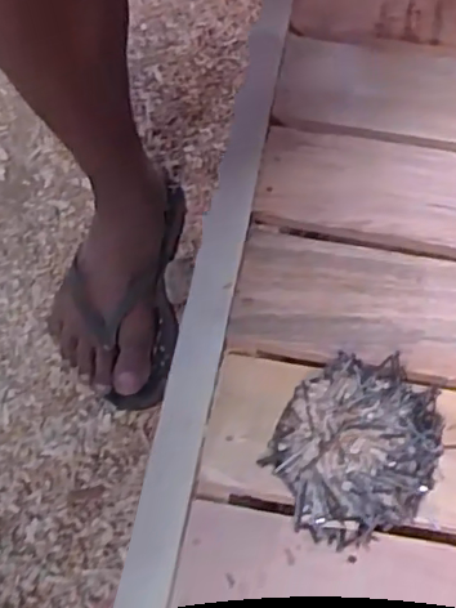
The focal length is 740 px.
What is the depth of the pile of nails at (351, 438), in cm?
34.9
